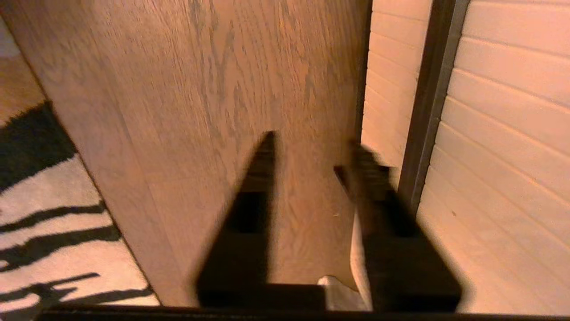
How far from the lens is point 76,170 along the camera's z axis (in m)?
0.47

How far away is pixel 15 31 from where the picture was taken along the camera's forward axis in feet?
1.21

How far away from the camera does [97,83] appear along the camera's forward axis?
1.371 ft

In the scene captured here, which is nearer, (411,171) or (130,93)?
(411,171)

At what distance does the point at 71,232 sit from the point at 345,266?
0.61 meters

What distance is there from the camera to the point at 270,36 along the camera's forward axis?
16.89 inches

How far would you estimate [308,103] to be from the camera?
0.50 m

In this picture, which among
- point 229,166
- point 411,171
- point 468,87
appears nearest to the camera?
point 468,87

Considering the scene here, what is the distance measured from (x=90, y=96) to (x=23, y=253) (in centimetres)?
35.3

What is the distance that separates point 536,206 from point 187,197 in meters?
0.51

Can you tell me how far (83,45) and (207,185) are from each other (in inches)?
11.31

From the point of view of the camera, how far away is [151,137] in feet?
1.56

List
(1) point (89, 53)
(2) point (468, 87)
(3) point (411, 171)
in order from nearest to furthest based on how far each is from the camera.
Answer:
(2) point (468, 87), (3) point (411, 171), (1) point (89, 53)

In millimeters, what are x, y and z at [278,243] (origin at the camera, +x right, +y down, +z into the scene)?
(-18, 188, 659)

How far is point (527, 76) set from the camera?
0.497ft

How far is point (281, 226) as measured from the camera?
633mm

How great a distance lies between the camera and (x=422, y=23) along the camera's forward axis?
23.4 cm

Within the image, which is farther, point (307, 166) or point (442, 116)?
point (307, 166)

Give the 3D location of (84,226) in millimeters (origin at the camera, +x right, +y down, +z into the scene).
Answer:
(-378, 121, 532)

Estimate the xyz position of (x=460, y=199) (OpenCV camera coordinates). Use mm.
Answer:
(133, 29, 216)

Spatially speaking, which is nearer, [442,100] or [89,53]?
[442,100]

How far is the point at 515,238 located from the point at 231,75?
0.40 meters

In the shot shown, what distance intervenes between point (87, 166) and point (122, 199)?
0.09 metres
